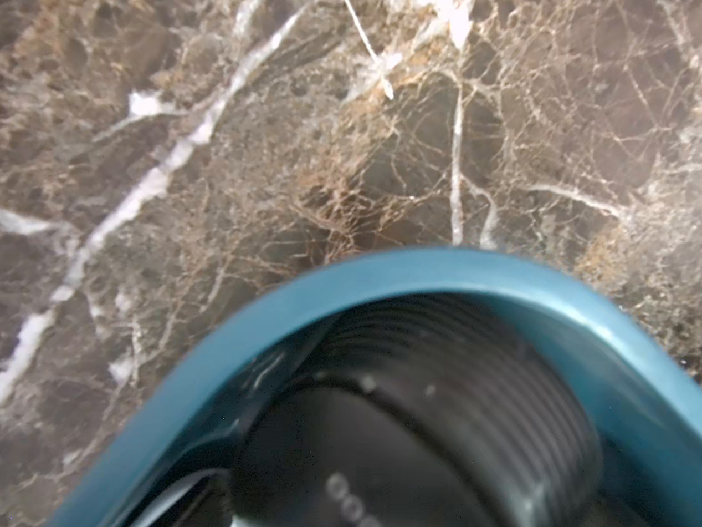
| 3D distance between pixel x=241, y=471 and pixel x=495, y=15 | 131 millimetres. |
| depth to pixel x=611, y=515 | 71 millimetres. |
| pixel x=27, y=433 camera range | 123 millimetres. |
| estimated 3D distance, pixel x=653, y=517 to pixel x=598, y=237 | 77 millimetres. |
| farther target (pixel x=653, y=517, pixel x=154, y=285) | Pixel x=154, y=285. |
